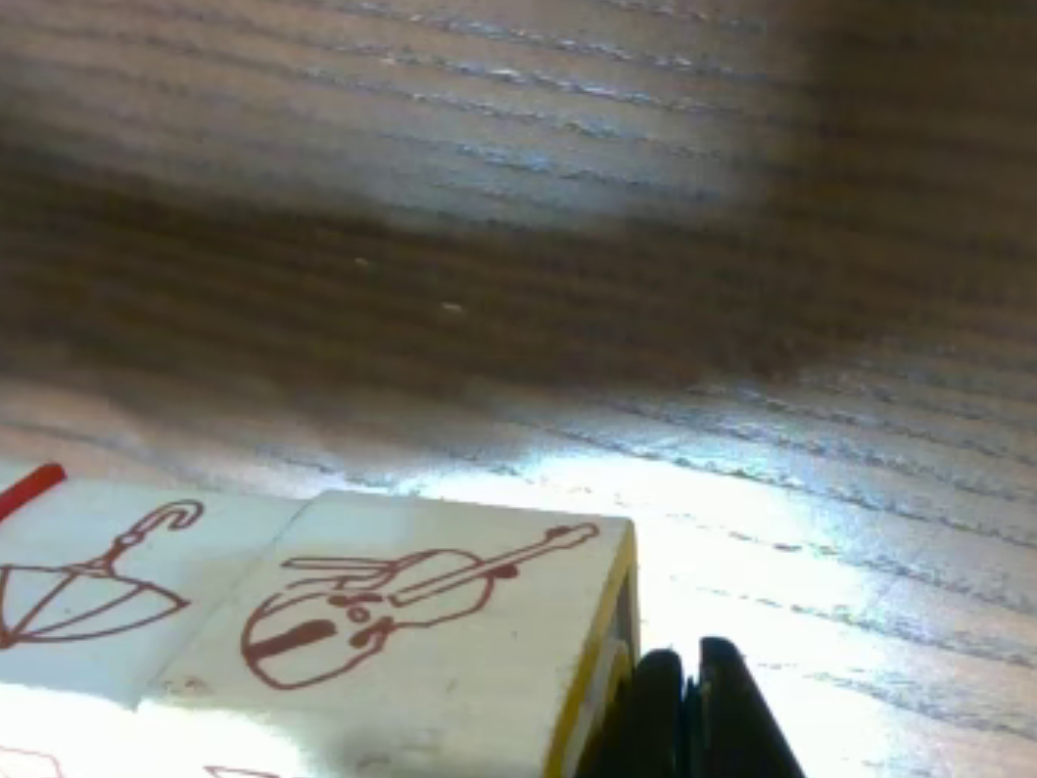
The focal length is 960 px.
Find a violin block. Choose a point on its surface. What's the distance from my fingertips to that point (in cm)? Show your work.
Where the fingertips would meet: pixel (661, 731), depth ≈ 9.5 cm
Violin block: pixel (374, 706), depth ≈ 7.6 cm
Ahead = object depth - fingertip depth = 7.6 - 9.5 = -1.9 cm
Right of the fingertips ≈ -2.3 cm
Down from the fingertips ≈ -0.9 cm
Straight-line distance = √(ahead² + right² + down²) = √((-1.9)² + (-2.3)² + (-0.9)²) = 3.1 cm
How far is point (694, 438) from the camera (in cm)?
12.6
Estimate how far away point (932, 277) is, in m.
0.116
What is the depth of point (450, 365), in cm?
12.8
